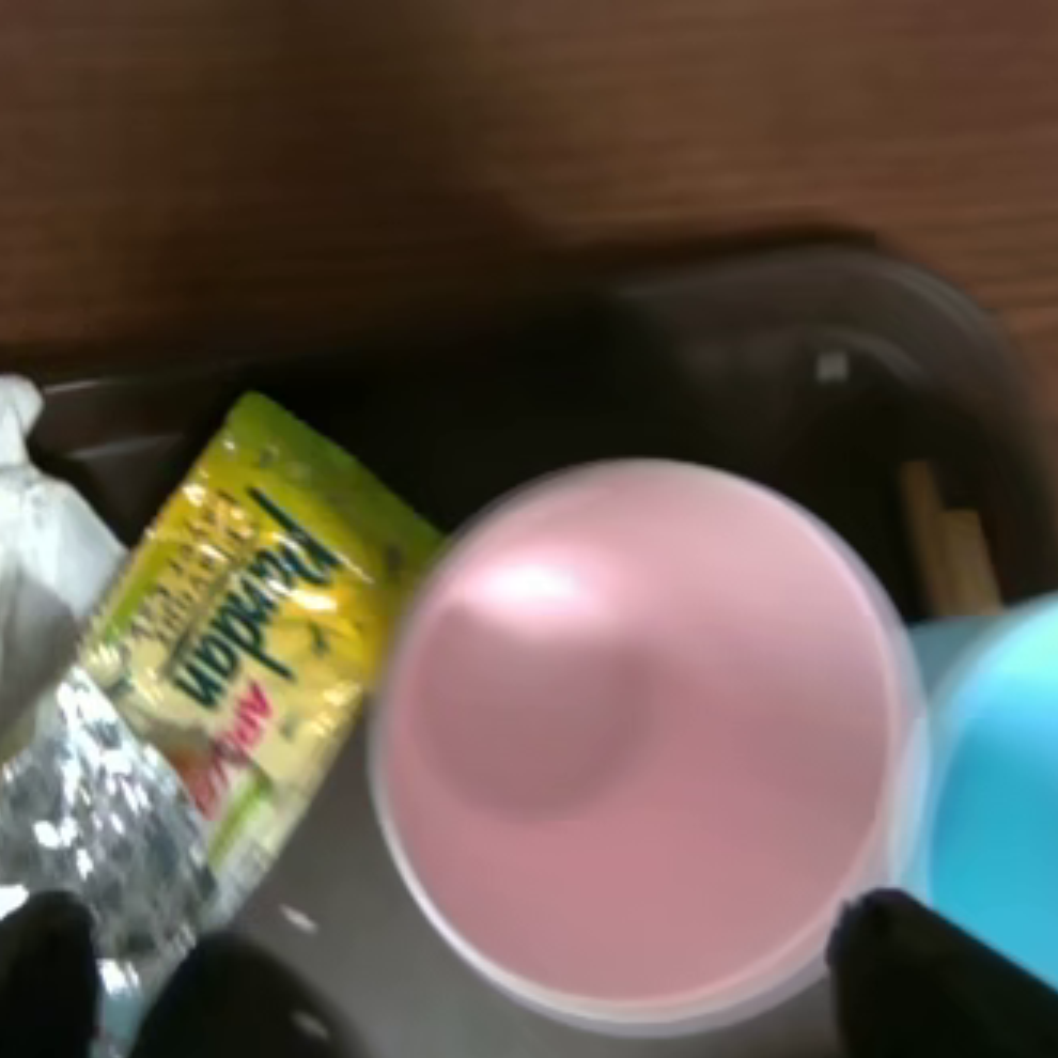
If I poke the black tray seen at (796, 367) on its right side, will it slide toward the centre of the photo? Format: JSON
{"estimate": "yes"}
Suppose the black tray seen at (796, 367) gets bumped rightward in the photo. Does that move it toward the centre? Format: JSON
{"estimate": "no"}
